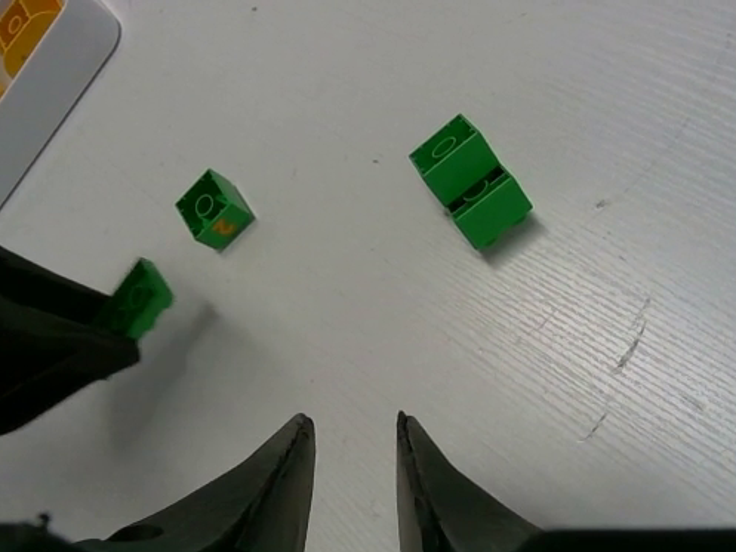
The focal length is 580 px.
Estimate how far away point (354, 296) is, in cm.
31.2
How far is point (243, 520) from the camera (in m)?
0.081
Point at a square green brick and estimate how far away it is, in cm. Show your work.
Position in the image: (456, 156)
Edges: (426, 182), (481, 137)
Apparent size = √((481 - 426)² + (182 - 137)²) = 71 px
Physical size ≈ 3.0 cm
Distance from the camera = focal length · physical size / apparent size = 580 · 3.0 / 71 = 24.5 cm
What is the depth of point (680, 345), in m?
0.242
